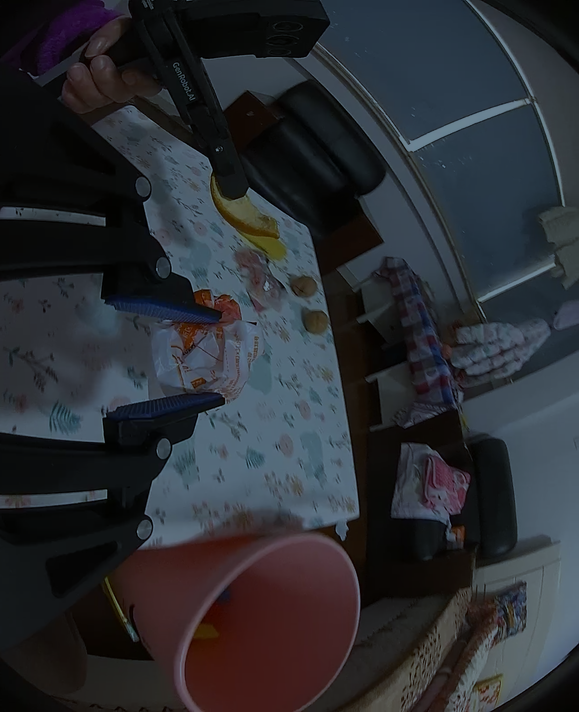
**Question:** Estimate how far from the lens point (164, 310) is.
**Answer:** Looks like 8.4 cm.

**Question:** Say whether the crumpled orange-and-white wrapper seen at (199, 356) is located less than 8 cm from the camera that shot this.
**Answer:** No

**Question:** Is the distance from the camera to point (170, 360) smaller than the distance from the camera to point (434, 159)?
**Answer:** Yes

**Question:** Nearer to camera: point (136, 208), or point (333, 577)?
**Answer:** The nearer one is point (136, 208).

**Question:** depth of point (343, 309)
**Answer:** It's about 190.1 cm away.

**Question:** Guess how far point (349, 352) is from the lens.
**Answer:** Roughly 169.9 cm from the viewpoint.

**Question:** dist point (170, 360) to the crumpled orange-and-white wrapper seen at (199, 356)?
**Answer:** I'd say 1.3 cm.

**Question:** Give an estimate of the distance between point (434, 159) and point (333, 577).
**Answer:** Around 201.7 cm, point to point.

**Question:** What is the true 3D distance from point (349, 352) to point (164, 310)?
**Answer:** roughly 167.5 cm

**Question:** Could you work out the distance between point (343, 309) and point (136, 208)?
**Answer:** Somewhere around 191.6 cm.

